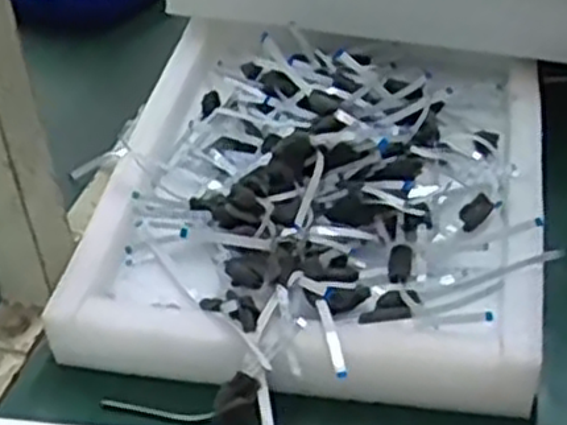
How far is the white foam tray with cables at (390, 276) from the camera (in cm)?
60.8
